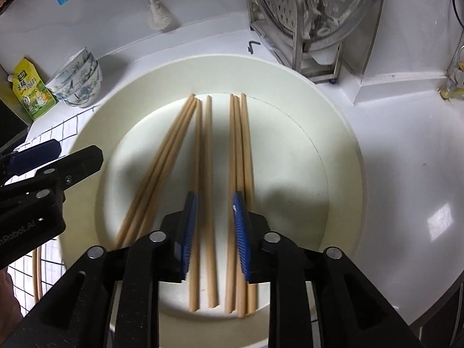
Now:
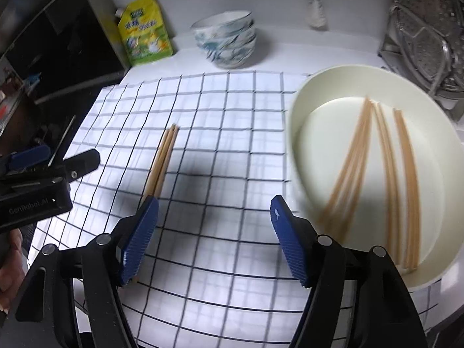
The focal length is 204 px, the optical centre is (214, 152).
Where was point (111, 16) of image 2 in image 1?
[6, 83]
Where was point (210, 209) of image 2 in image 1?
hidden
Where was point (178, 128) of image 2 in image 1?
hidden
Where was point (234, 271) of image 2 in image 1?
hidden
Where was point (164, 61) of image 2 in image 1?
[50, 112]
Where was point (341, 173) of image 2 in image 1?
[136, 201]
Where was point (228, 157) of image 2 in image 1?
hidden
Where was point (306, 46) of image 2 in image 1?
[161, 53]
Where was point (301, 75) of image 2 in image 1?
hidden
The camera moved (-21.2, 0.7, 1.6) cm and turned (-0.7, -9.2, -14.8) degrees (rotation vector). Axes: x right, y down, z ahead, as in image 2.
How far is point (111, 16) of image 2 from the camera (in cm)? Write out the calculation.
In image 1: (6, 83)
Lens distortion: too large to triangulate
Depth ~ 38.4 cm
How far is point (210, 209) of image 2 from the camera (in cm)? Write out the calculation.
In image 1: hidden, so can't triangulate
Depth ~ 24.3 cm
